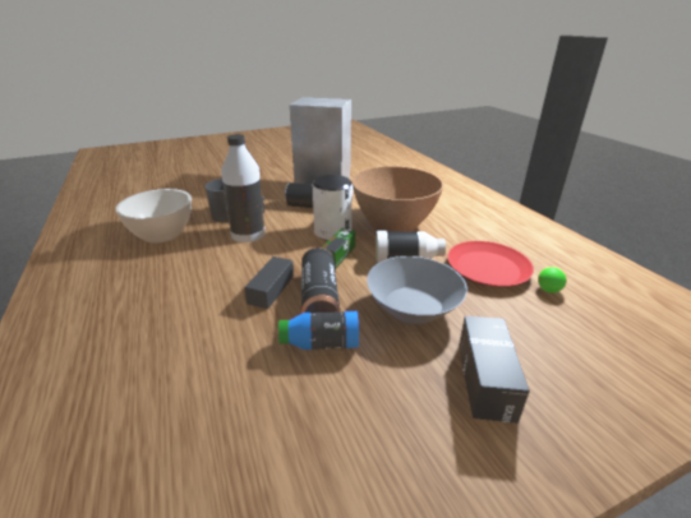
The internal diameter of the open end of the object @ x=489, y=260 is 0.131 m.
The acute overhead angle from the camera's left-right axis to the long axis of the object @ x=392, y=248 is 0 degrees.
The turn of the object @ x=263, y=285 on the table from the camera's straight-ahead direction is 18 degrees.
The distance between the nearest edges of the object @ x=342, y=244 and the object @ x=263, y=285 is 0.053 m.
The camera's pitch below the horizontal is 33 degrees.
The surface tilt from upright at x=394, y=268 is 34 degrees.
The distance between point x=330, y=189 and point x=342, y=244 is 0.103 m.
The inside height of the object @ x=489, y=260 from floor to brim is 0.013 m.
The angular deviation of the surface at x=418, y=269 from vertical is 36 degrees.
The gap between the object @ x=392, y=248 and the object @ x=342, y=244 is 0.040 m.
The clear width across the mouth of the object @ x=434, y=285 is 0.136 m.
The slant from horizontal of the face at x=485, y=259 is 0 degrees.
